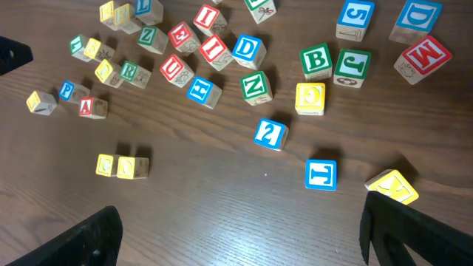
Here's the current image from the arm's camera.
Quick one: in the image, is the yellow cube seen at (x=388, y=183) right of the blue-faced cube seen at (x=271, y=130) or left of it?
Right.
Left or right in the image: which way should the blue-edged cube seen at (x=321, y=168) be moved to line up with the gripper?
Left.
